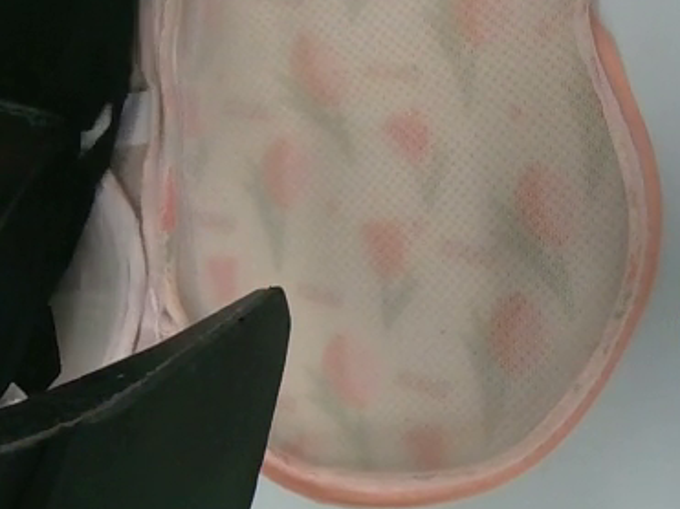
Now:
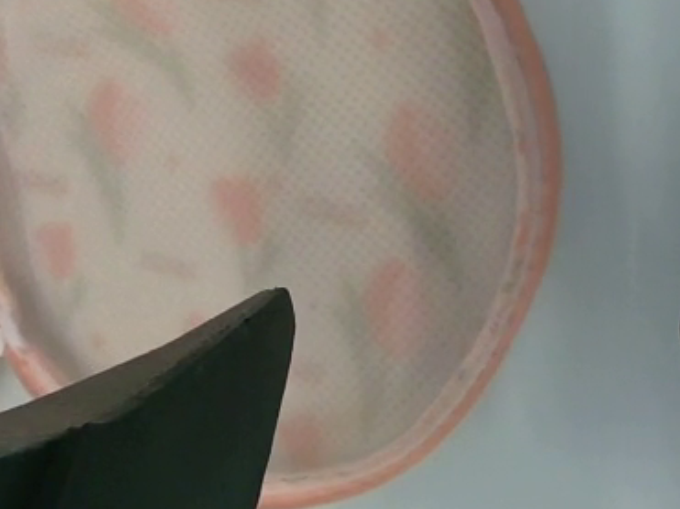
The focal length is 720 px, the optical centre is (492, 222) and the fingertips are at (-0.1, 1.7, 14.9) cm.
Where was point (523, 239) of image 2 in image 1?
[632, 276]
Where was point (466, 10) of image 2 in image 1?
[589, 92]
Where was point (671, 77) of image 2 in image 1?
out of view
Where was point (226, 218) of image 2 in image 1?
[373, 255]
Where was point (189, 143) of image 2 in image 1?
[347, 192]
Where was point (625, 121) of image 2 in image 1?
out of view
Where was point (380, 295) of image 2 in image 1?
[503, 323]
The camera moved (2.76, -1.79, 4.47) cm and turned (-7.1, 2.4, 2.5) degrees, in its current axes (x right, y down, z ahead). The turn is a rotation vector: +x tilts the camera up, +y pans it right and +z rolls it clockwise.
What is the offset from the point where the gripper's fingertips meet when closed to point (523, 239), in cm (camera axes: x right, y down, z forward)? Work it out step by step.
Match in image 1: (632, 276)
Lens distortion: small
With the camera's turn undone = (632, 276) rotated by (7.1, -2.4, -2.5) degrees = (601, 181)
Parallax in x = 601 − 523 = 78 px
Pixels from centre = 601 − 492 = 109 px
Depth = (focal length × move right − pixels from centre × move ahead) ÷ parallax = (720 × 2.76 − 109 × 4.47) ÷ 78 = (1987.2 − 487.23) ÷ 78 = 1499.97 ÷ 78 = 19.2 cm
Right of the camera = (x − centre x) × depth ÷ focal length = (523 − 492) × 19.2 ÷ 720 = 0.8 cm
Down from the camera = (y − centre y) × depth ÷ focal length = (239 − 222) × 19.2 ÷ 720 = 0.5 cm
Offset = (right, down, depth) − fingertips = (0.8, 0.5, 19.2) − (-0.1, 1.7, 14.9) = (0.9, -1.2, 4.3) cm
Between the fingers? no
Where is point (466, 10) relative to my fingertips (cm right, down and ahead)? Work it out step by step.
Match in image 1: (589, 92)
Lens distortion: small
With the camera's turn undone = (589, 92) rotated by (7.1, -2.4, -2.5) degrees = (553, -5)
Parallax in x = 553 − 466 = 87 px
Pixels from centre = 553 − 492 = 61 px
Depth = (focal length × move right − pixels from centre × move ahead) ÷ parallax = (720 × 2.76 − 61 × 4.47) ÷ 87 = (1987.2 − 272.67) ÷ 87 = 1714.53 ÷ 87 = 19.7 cm
Right of the camera = (x − centre x) × depth ÷ focal length = (466 − 492) × 19.7 ÷ 720 = -0.7 cm
Down from the camera = (y − centre y) × depth ÷ focal length = (10 − 222) × 19.7 ÷ 720 = -5.8 cm
Offset = (right, down, depth) − fingertips = (-0.7, -5.8, 19.7) − (-0.1, 1.7, 14.9) = (-0.6, -7.5, 4.8) cm
Between the fingers? no
